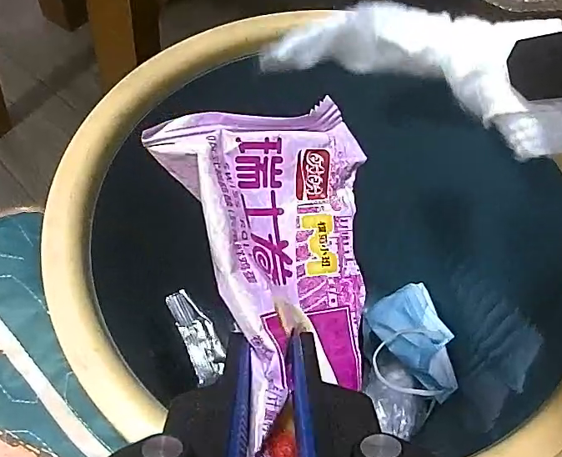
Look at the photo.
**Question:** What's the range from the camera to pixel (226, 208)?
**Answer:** The camera sees pixel (226, 208) at a depth of 12.7 cm.

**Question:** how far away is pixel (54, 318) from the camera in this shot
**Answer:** The distance between the lens and pixel (54, 318) is 17.2 cm.

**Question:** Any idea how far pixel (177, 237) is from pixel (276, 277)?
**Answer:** The vector from pixel (177, 237) to pixel (276, 277) has a length of 17.6 cm.

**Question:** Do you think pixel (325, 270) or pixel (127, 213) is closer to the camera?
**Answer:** From the camera's viewpoint, the closer of pixel (325, 270) and pixel (127, 213) is pixel (325, 270).

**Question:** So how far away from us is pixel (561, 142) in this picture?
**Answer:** Pixel (561, 142) lies at roughly 14.4 cm from the camera.

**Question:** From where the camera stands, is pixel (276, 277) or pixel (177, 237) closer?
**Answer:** Of pixel (276, 277) and pixel (177, 237), the lower depth value goes to pixel (276, 277).

